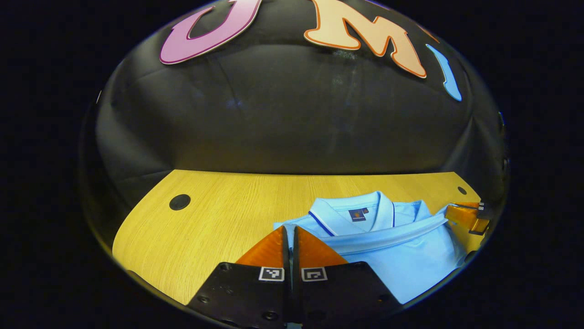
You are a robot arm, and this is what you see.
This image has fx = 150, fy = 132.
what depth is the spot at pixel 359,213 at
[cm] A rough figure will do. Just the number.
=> 22
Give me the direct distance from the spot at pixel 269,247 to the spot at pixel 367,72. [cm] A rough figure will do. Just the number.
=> 34
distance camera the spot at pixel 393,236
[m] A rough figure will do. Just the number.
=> 0.15
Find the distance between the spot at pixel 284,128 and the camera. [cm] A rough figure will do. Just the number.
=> 27
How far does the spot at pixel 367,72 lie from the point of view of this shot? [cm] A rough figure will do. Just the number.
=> 20
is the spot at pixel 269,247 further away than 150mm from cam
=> No.
